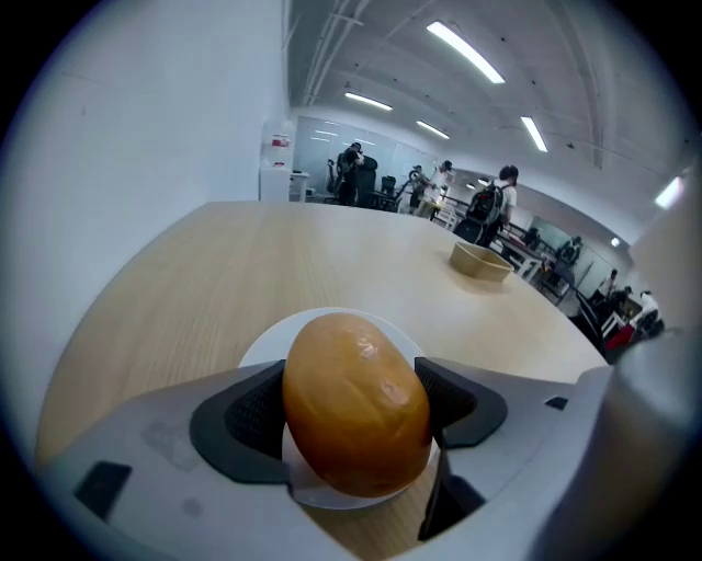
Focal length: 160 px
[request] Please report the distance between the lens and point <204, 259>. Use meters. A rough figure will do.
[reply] About 0.20m.
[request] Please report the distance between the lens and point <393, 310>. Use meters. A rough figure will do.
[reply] About 0.19m.
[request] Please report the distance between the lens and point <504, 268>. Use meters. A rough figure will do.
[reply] About 0.31m.
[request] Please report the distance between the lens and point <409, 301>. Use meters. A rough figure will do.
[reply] About 0.21m.
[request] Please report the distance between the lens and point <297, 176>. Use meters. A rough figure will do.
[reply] About 2.36m.
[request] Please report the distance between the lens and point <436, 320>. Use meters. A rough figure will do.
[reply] About 0.19m.
